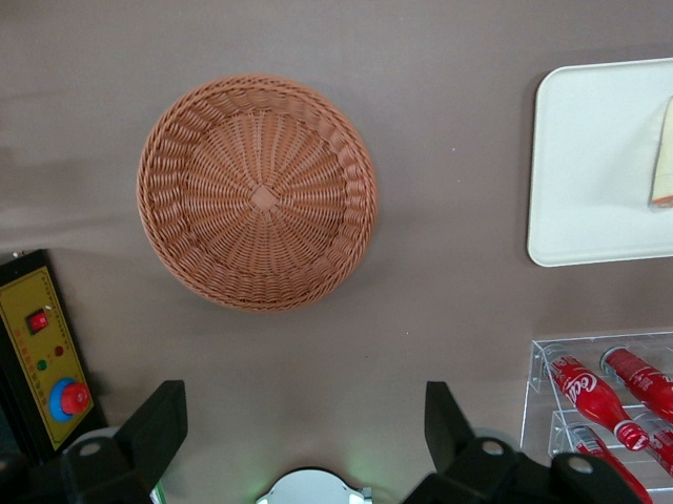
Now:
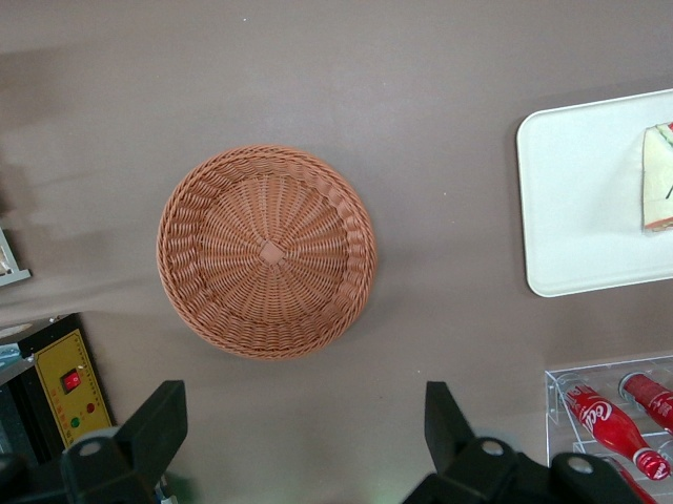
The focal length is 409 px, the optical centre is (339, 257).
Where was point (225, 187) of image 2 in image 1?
[217, 121]
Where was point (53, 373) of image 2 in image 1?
[17, 312]
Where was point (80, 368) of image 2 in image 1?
[48, 308]
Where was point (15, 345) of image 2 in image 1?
out of view
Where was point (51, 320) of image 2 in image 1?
[14, 255]
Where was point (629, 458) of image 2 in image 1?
[609, 429]
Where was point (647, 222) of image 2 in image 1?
[655, 196]
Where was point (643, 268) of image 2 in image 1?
[643, 244]
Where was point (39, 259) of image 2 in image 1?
[1, 186]
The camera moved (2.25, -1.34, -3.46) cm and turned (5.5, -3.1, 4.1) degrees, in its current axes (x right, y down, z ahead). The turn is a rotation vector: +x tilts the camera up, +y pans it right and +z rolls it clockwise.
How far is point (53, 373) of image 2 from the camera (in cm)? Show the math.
Match in image 1: (17, 312)
Lens distortion: small
Corrected for the turn = (17, 312) rotated by (-5.5, 3.1, -4.1) degrees = (51, 371)
Parallax in x = 51 − 53 = -2 px, too small to triangulate
Depth ≈ 54.6 cm
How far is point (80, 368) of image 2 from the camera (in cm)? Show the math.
Match in image 1: (48, 308)
Lens distortion: small
Corrected for the turn = (48, 308) rotated by (-5.5, 3.1, -4.1) degrees = (81, 366)
Parallax in y = 366 − 368 = -2 px, too small to triangulate
Depth ≈ 59.5 cm
